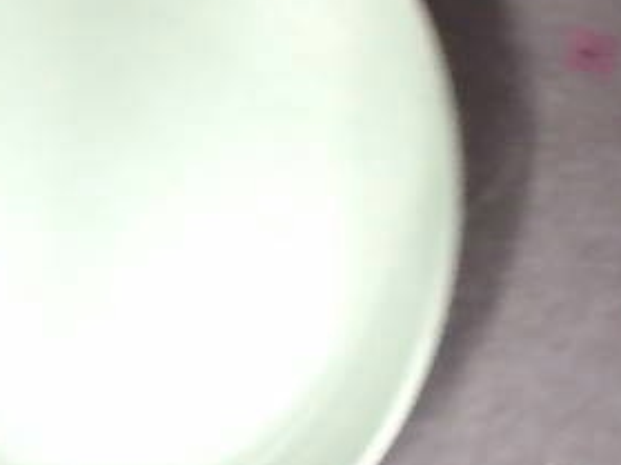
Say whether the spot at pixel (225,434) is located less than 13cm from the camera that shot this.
No
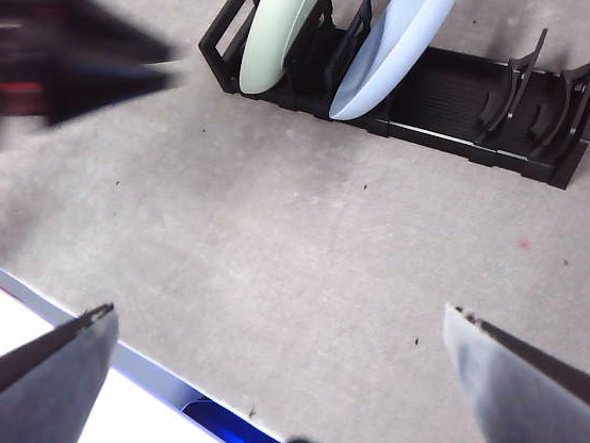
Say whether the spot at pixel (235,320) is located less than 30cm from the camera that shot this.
No
